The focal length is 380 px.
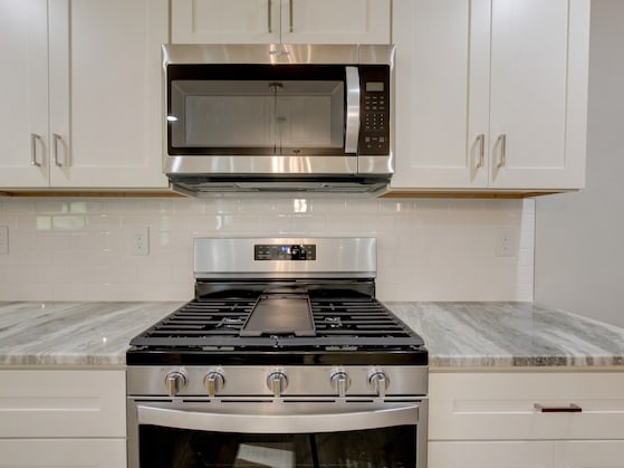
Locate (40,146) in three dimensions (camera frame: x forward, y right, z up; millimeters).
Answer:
(1321, -932, 299)

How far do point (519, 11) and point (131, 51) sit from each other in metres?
1.33

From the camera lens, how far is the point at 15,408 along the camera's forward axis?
1011 millimetres

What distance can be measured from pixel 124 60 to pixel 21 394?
107 centimetres

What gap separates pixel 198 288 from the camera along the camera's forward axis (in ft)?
5.24

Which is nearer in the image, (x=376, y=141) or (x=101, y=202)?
(x=376, y=141)

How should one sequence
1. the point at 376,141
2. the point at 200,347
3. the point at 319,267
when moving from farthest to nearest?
1. the point at 319,267
2. the point at 376,141
3. the point at 200,347

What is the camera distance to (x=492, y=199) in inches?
64.9

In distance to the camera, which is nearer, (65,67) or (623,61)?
(65,67)

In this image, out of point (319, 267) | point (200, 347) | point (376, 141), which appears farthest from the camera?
point (319, 267)

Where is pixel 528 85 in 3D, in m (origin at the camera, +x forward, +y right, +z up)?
(1.32, 0.74, 0.51)

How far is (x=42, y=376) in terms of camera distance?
1010mm

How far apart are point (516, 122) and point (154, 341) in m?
1.35

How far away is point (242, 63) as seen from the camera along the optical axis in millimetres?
1283

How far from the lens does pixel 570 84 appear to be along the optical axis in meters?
1.31

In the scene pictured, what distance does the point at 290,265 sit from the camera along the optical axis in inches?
62.6

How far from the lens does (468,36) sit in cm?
131

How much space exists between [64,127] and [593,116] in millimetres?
2061

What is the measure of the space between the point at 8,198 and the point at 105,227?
420 millimetres

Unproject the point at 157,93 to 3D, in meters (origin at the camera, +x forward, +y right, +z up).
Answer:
(1.32, -0.53, 0.48)

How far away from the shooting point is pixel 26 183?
1.33 meters

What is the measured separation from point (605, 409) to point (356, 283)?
0.87m

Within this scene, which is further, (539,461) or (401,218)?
(401,218)
